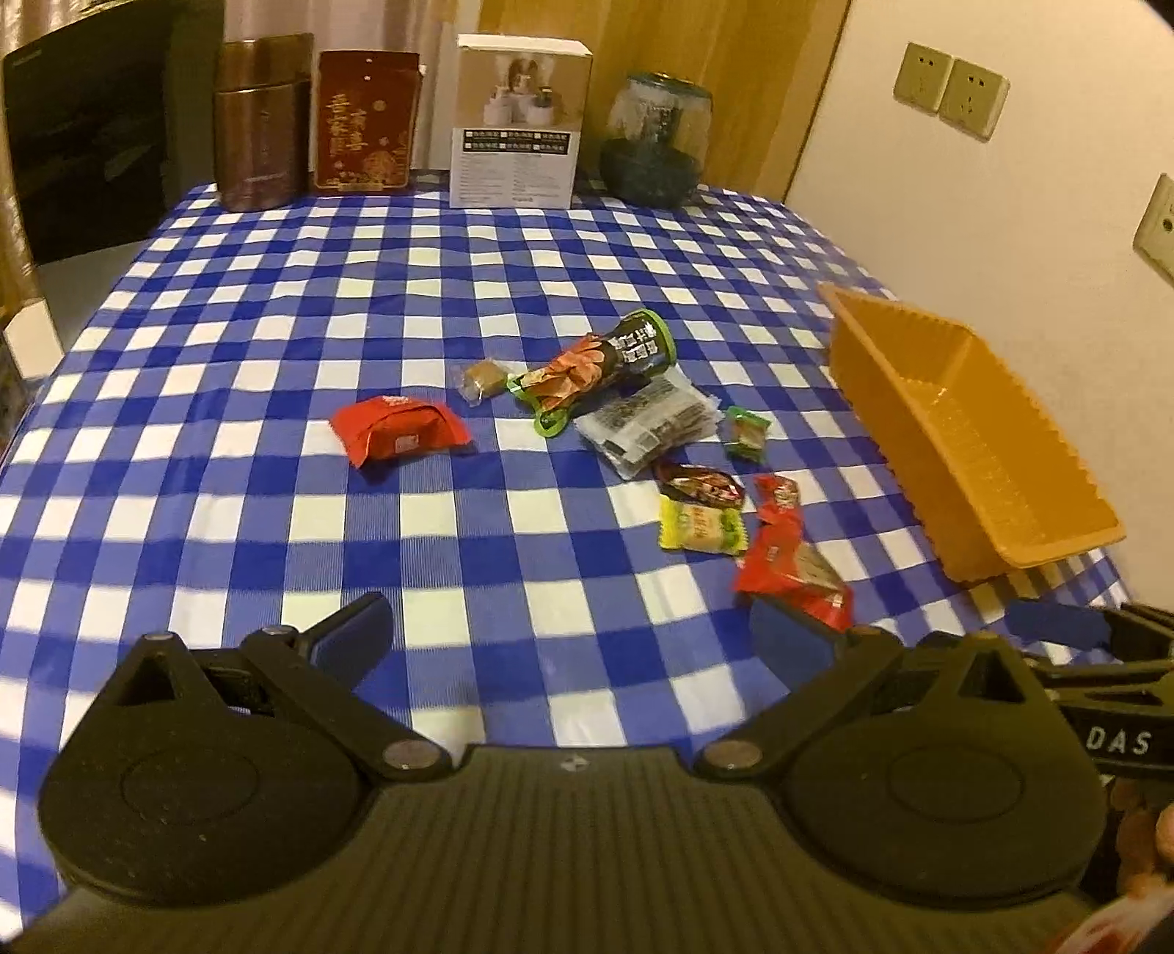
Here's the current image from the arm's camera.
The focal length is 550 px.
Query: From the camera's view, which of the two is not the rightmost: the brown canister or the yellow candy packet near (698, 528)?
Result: The brown canister.
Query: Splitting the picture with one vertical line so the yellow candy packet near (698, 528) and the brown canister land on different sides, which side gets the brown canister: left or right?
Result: Left.
